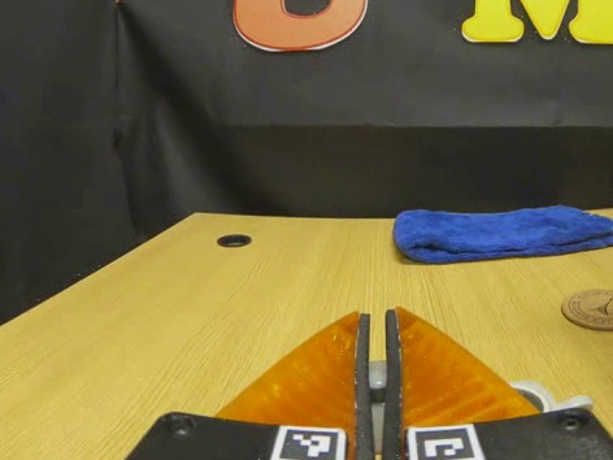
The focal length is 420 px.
Operator: Who's farther from the camera here, the folded blue cloth seen at 505,233 or the round brown coaster seen at 603,307?
Robot: folded blue cloth
Operator: What's the spatial distance between the wooden table seen at 126,345 and the round brown coaster seen at 603,307 in centimeters? Leave out the unit.
Robot: 45.9
Operator: Quick one: the surface at 426,381 nearer the lens than the wooden table seen at 126,345? True or false?
Robot: True
Operator: I need to know: is the surface at 448,377 nearer the camera than the surface at 329,159 is? True or false?
Robot: True
Operator: What's the distance to the surface at 205,367 from the camera position in centimeters? Leave out the unit.
Robot: 33.1
Operator: How far is the folded blue cloth seen at 505,233 located from the surface at 324,367 in centimeters? Leave out the unit.
Robot: 49.3
Operator: How far is the surface at 342,252 from me, looking through this camera in centimeters? Leave out the unit.
Robot: 58.5
